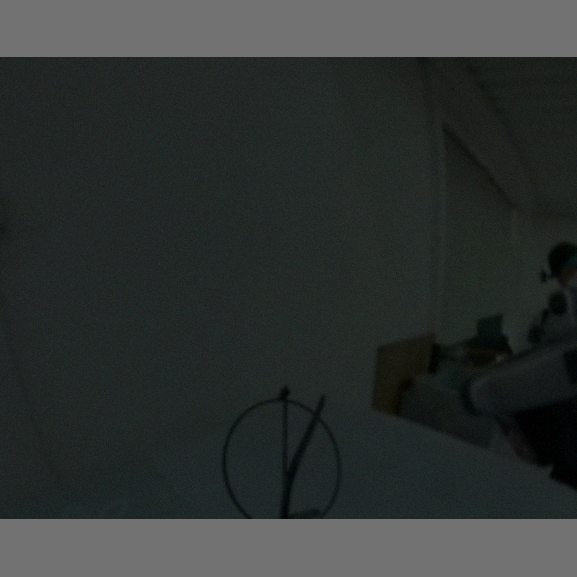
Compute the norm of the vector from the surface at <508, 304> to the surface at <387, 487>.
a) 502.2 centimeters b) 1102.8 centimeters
a
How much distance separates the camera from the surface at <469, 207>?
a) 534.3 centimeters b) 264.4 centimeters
b
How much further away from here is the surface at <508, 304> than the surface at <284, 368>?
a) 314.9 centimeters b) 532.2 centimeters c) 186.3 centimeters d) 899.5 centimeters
a
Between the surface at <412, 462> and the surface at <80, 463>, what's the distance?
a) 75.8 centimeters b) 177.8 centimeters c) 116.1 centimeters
a
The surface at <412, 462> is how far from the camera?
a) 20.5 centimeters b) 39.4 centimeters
b
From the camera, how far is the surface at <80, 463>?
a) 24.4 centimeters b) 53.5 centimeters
b
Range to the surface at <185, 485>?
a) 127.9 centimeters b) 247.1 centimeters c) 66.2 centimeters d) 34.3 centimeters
d
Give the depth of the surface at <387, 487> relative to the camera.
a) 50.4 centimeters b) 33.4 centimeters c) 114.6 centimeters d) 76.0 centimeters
b
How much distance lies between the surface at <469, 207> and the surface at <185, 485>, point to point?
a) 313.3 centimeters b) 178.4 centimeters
a
